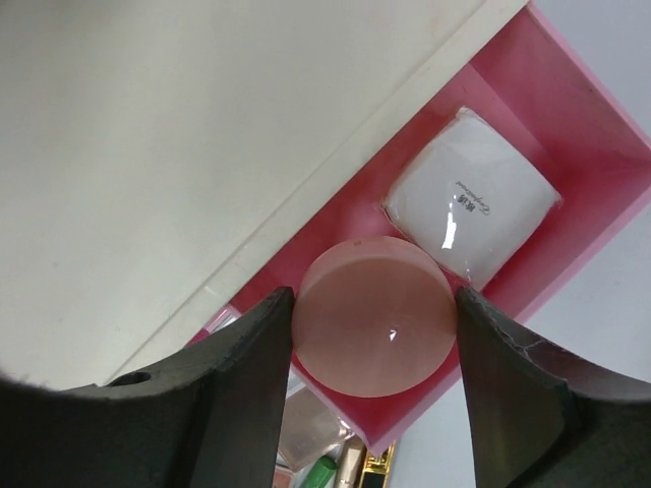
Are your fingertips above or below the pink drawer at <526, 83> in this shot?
The fingertips appear below the pink drawer at <526, 83> in the shot.
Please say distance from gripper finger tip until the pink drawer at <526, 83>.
It measures 0.110 m.
